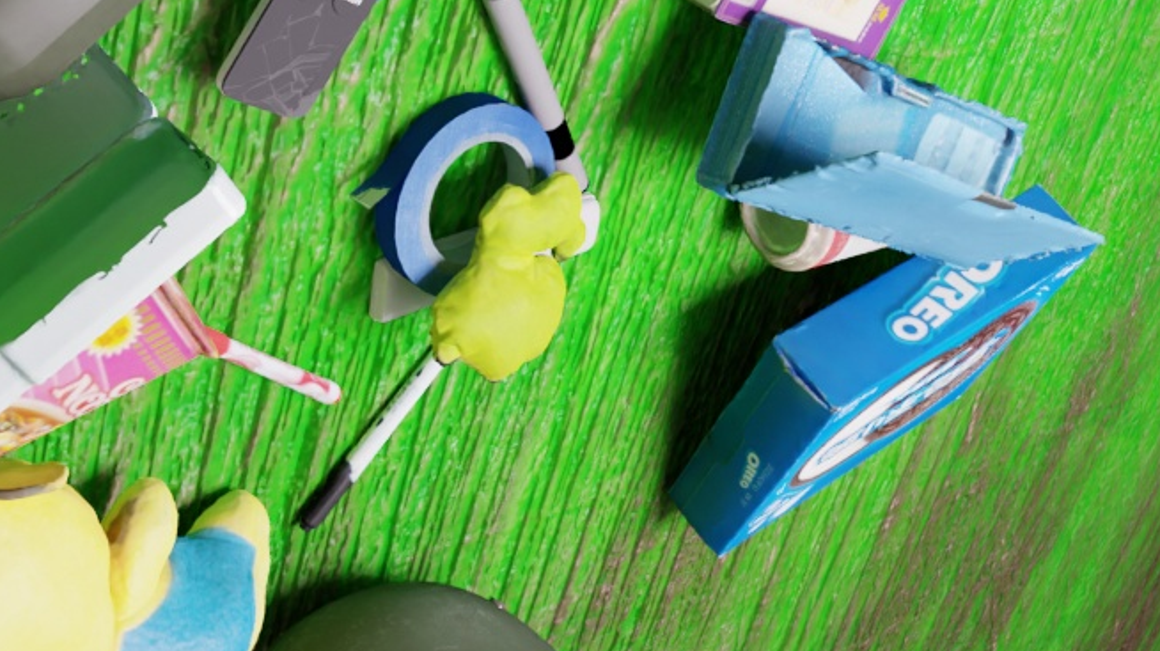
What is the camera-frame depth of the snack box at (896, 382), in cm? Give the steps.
Edges: (688, 523), (1091, 250)
True size across the view ≈ 29.8 cm
Size in pixels = √((1091 − 688)² + (523 − 250)²) = 487 px
Focal length ≈ 1630 px
Distance = focal length × true size / size in pixels = 1630 × 29.8 / 487 = 99.7 cm
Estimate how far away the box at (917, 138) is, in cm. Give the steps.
Edges: (725, 84), (1102, 241)
True size across the view ≈ 20.4 cm
Size in pixels = √((1102 − 725)² + (241 − 84)²) = 408 px
Distance = focal length × true size / size in pixels = 1630 × 20.4 / 408 = 81.5 cm
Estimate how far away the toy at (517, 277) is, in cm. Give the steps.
Edges: (570, 175), (468, 366)
True size across the view ≈ 9.8 cm
Size in pixels = √((570 − 468)² + (366 − 175)²) = 217 px
Distance = focal length × true size / size in pixels = 1630 × 9.8 / 217 = 73.6 cm
